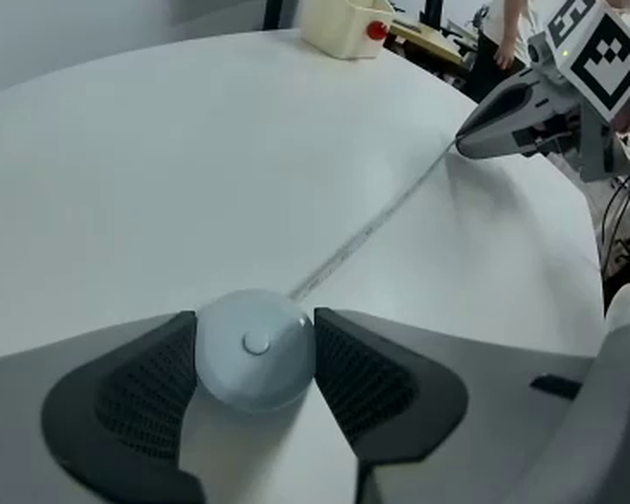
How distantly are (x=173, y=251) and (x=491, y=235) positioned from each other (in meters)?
0.249

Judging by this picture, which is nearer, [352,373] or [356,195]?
[352,373]

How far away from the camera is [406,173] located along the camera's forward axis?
225mm

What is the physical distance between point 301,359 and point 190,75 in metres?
0.271

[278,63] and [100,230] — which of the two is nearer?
[100,230]

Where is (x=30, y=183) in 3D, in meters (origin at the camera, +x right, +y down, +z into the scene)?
(-0.182, -0.032, 0.101)

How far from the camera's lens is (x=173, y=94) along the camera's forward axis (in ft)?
0.597

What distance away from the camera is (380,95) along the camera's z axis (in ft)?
0.969

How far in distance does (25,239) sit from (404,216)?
0.251 m

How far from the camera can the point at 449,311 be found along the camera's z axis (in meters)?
0.169

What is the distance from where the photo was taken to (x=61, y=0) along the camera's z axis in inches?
6.59

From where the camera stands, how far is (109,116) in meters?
0.147

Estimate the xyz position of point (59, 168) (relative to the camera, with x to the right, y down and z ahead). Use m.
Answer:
(-0.169, -0.046, 0.114)

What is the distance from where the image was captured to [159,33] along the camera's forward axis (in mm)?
454

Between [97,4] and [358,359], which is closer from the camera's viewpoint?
[358,359]

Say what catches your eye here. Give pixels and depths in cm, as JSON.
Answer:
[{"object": "white table", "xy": [132, 170], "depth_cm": 13.6}, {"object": "round tape measure", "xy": [254, 358], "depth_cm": 9.4}]

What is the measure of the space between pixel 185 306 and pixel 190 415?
0.160ft

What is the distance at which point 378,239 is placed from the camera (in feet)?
0.582
